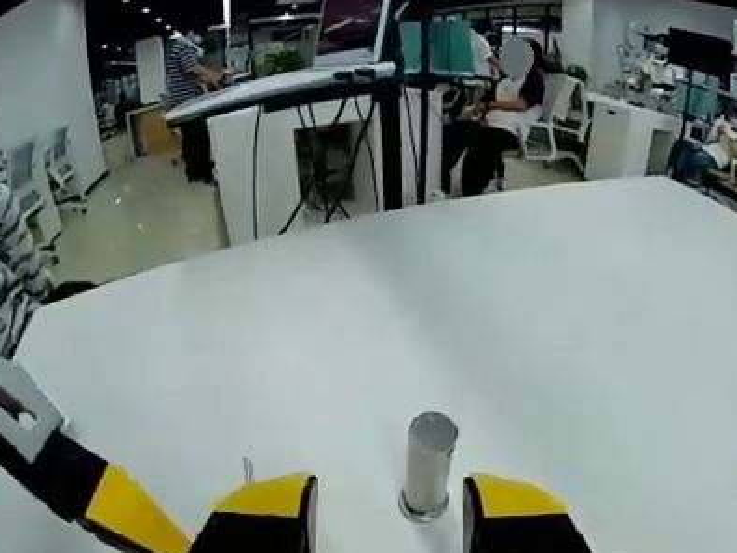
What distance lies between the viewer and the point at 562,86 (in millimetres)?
2412

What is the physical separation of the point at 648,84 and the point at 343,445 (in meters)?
4.414

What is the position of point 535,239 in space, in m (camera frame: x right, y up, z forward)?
(0.192, 0.045, 0.426)

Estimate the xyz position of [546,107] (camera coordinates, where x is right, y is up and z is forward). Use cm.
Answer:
(107.3, 104.8, 207.2)

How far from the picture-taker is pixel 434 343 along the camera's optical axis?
11.23 inches

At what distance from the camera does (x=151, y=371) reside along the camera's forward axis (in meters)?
0.265

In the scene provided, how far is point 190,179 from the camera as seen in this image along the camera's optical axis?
3.244 m

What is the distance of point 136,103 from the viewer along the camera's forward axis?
4.017 metres

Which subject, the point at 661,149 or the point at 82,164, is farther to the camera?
the point at 82,164

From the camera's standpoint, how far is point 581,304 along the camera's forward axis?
0.319 meters

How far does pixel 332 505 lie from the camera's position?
178 mm

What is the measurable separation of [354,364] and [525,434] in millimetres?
125

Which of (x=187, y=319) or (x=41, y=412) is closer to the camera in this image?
(x=41, y=412)

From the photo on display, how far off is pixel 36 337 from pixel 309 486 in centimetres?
39.1

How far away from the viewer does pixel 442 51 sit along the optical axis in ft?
4.665

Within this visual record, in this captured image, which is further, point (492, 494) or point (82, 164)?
point (82, 164)

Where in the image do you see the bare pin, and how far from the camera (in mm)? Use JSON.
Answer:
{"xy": [430, 464], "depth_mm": 142}

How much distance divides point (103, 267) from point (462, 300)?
7.860ft
